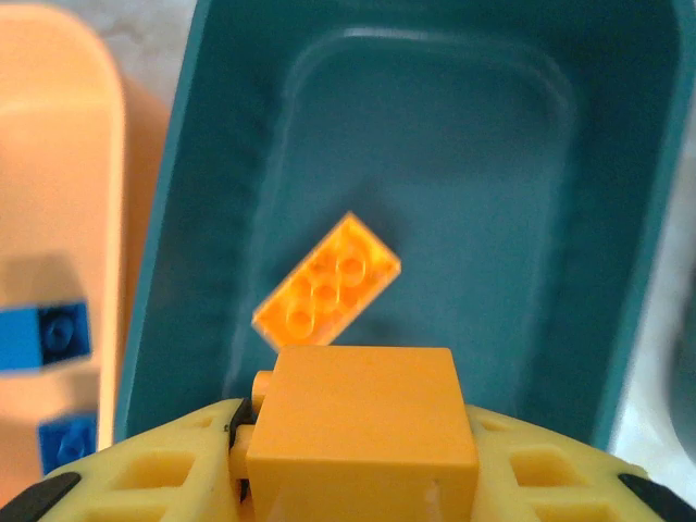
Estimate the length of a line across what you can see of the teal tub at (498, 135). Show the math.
Physical span ≈ 16.8 cm
Edges: (151, 215), (660, 223)
Span in the image = √((660 − 151)² + (223 − 215)²) = 509 px
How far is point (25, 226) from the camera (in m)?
0.239
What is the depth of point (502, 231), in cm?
19.4
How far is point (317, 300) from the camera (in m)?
0.188
